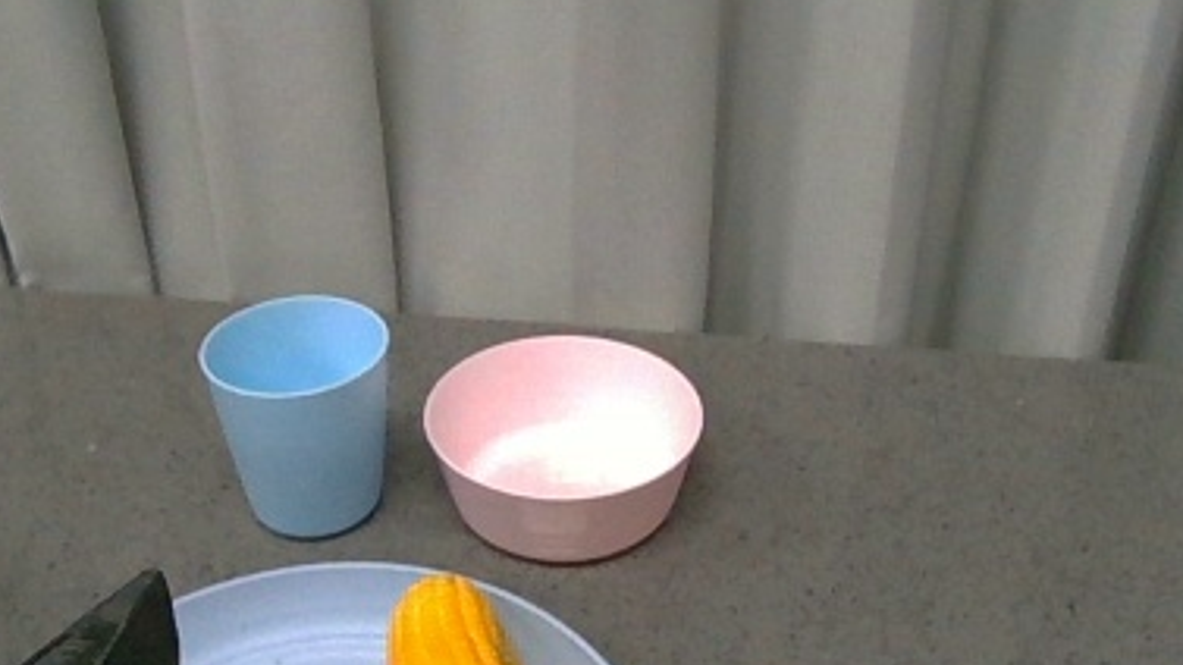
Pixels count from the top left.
> How broad is the cup at (265, 352) in metres? Roughly is fine. Number only.
0.07
> Is the bowl at (566, 434) small enough across to fit a 0.05 m opening?
Nope
> The cup at (265, 352) is how far from the bowl at (566, 434) in metres? Roughly is fine. Number only.
0.14
> From end to end, how long is the cup at (265, 352) in metres? Roughly is fine. Number only.
0.10
